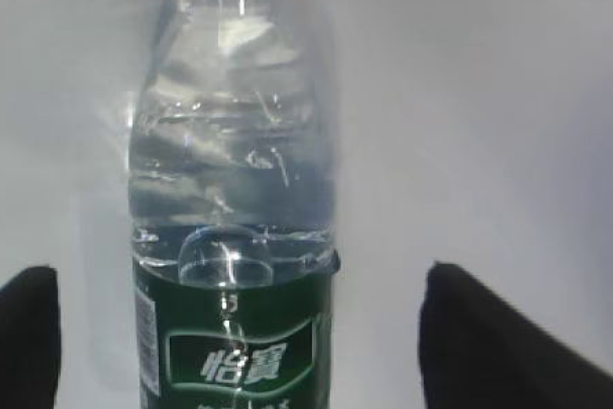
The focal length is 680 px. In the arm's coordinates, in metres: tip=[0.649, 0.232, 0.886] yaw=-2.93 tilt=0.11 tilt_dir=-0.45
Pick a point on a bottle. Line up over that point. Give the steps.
Bottle: at (231, 191)
Spot straight below the gripper: (257, 186)
Error right in the picture ≈ -0.007 m
Error up in the picture ≈ -0.001 m
Picture right, in the arm's axes = (cos(yaw), sin(yaw)) = (cos(-2.93), sin(-2.93)) = (-0.978, -0.210)
Picture up, in the arm's axes = (-sin(yaw), cos(yaw)) = (0.210, -0.978)
Move = error right × picture right + error up × picture up = -0.007 × (-0.978, -0.210) + (-0.001) × (0.210, -0.978) = (0.007, 0.002) m
Target = tip + move = (0.649, 0.232) + (0.007, 0.002) = (0.656, 0.234) m
Distance to move = √(0.007² + 0.002²) = 0.007 m
Lined up already (within 0.02 m)? 0.007 < 0.02, so yes
